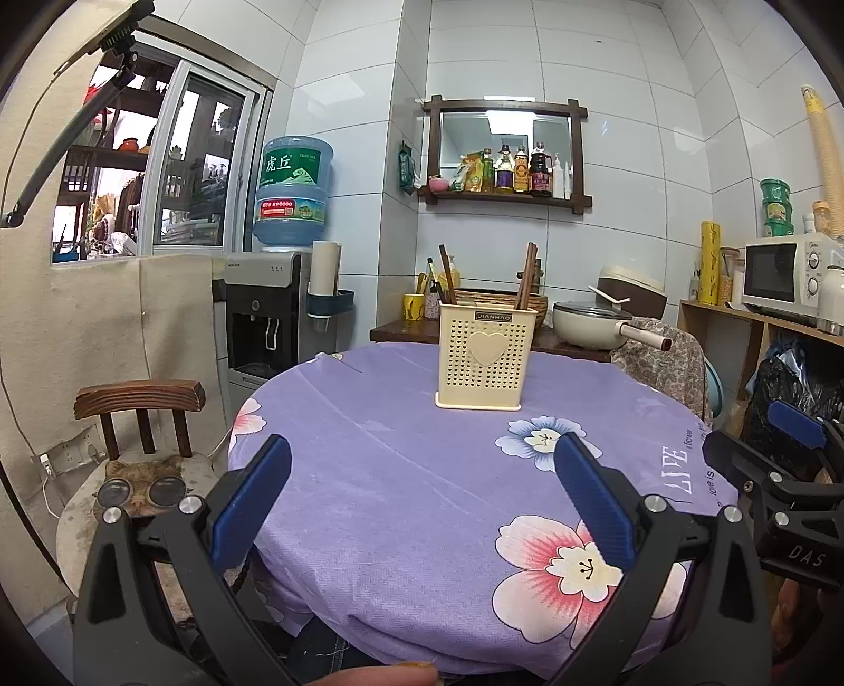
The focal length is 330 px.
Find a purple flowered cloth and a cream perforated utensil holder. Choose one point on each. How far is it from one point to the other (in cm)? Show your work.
Purple flowered cloth: pixel (422, 475), depth: about 30.5 cm
Cream perforated utensil holder: pixel (486, 362), depth: about 45.9 cm
Gap across the image: about 13.8 cm
Depth gap = 45.9 - 30.5 = 15.4 cm
Total distance = sqrt(gap across the image^2 + depth gap^2) = sqrt(13.8^2 + 15.4^2) = 20.7 cm
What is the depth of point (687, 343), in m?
0.79
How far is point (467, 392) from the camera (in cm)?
47.3
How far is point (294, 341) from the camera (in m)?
0.94
